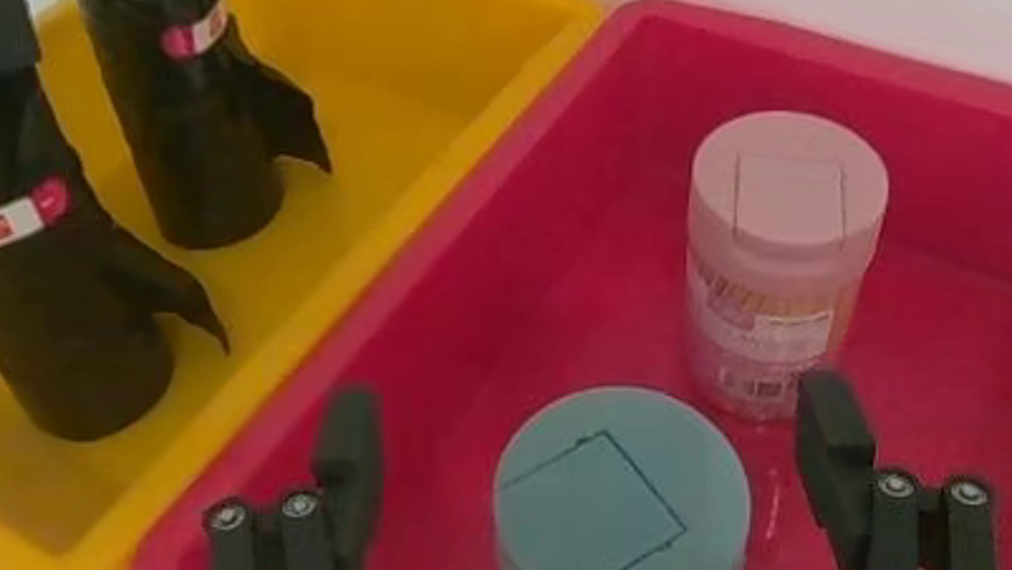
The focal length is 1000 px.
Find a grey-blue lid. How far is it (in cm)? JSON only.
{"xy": [622, 493], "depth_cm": 18.9}
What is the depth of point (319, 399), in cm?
22.7
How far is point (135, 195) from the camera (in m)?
0.37
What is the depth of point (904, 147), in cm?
31.4
